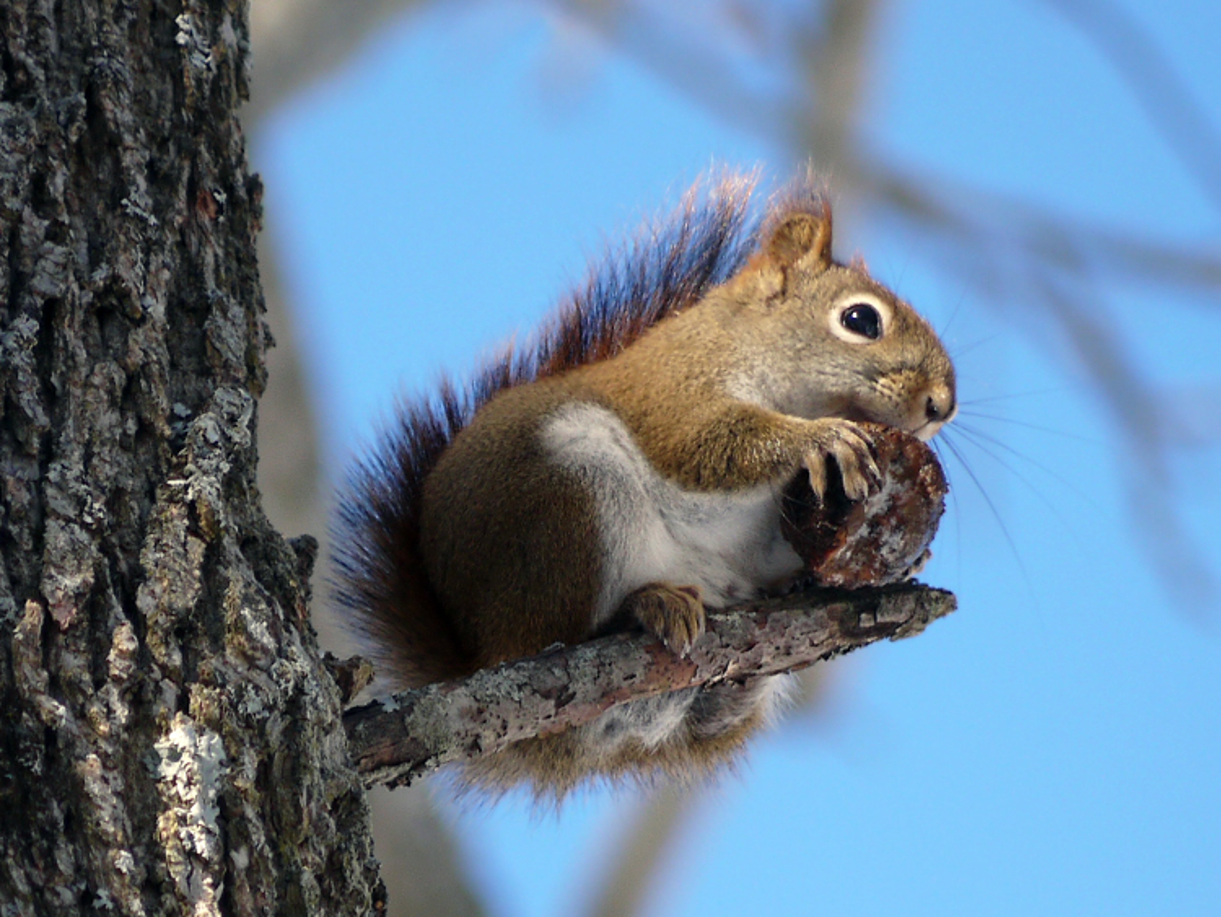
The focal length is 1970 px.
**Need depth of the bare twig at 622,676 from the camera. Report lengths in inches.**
15.9in

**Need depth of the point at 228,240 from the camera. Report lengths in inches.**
15.1in

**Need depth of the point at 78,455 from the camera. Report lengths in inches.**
13.6in

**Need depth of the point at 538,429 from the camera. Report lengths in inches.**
17.7in

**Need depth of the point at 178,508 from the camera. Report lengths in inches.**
13.8in

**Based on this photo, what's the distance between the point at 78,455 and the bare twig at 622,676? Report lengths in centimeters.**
12.1cm

